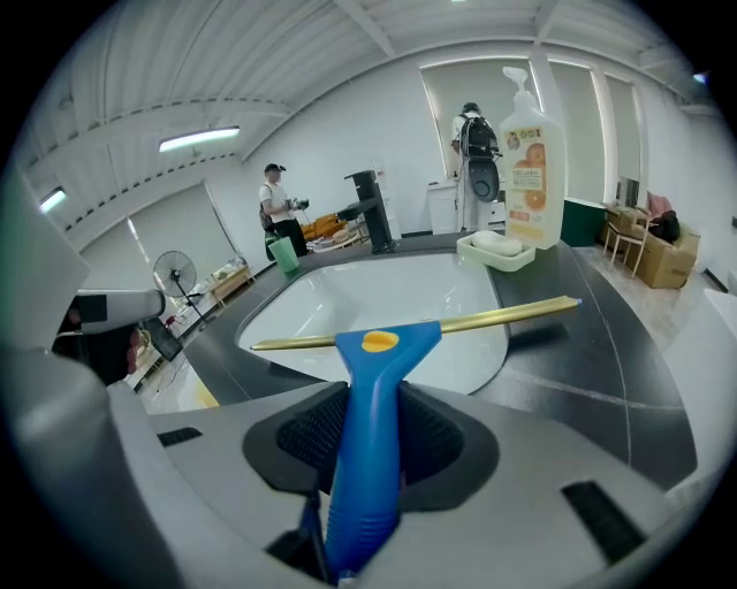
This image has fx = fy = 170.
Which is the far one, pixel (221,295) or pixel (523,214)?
pixel (221,295)

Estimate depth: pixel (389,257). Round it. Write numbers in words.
thirty-nine centimetres

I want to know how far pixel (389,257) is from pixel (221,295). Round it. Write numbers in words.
three hundred eighty-nine centimetres

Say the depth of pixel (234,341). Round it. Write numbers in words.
twenty-seven centimetres

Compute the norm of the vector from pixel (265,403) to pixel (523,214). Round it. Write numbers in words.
forty centimetres

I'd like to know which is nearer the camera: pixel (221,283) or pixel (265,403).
pixel (265,403)

